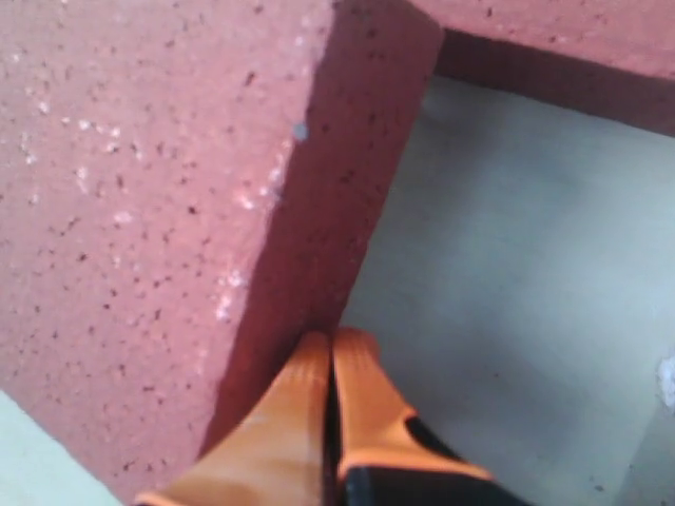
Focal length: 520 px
Between point 95,488 and point 619,255, the one that lies farther from the camera is point 95,488.
Measured from the camera, point 619,466 is 16 centimetres away.
Measured point to point, point 95,488 and point 406,23 are 22 centimetres apart.
The vector from point 619,466 to point 78,178 has a length of 17 centimetres.
In this image, the depth of point 406,23 is roughly 10 centimetres.
